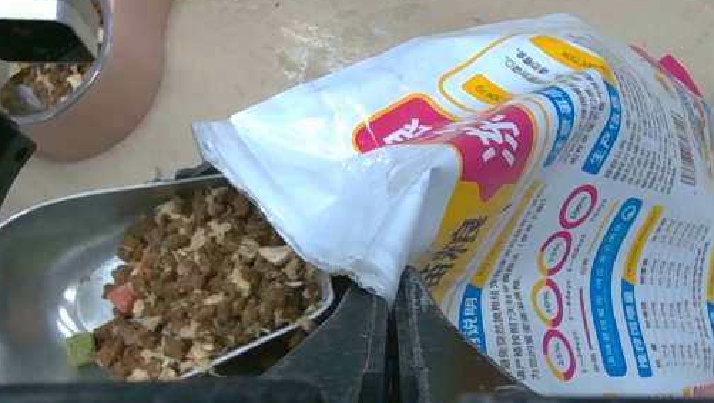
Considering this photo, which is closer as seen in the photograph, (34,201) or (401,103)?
(401,103)

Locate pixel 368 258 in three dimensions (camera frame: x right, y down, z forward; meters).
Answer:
(0.003, 0.013, 0.137)

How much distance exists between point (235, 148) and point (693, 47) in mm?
372

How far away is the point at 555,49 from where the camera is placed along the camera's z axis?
0.738 feet

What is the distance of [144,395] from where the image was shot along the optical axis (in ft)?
0.111

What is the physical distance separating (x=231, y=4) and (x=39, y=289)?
327 millimetres

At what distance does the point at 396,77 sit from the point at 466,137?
6.2 centimetres

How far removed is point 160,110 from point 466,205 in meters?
0.404

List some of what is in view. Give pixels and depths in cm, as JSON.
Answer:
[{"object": "scoop", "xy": [26, 282], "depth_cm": 26.0}, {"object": "bag", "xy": [580, 211], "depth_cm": 21.6}]

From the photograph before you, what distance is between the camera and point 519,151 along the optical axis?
175 millimetres

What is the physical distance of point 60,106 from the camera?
472mm

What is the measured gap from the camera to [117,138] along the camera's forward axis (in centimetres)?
51.2

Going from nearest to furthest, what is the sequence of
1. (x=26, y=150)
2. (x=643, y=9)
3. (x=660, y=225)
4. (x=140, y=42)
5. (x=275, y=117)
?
(x=275, y=117), (x=660, y=225), (x=26, y=150), (x=643, y=9), (x=140, y=42)

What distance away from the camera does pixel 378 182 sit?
15.7 centimetres

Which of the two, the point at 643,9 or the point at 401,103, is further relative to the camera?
the point at 643,9

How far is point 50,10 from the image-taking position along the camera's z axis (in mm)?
251

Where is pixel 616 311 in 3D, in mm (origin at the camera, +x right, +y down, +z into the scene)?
(99, 42, 229)

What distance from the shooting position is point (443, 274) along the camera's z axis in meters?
0.174
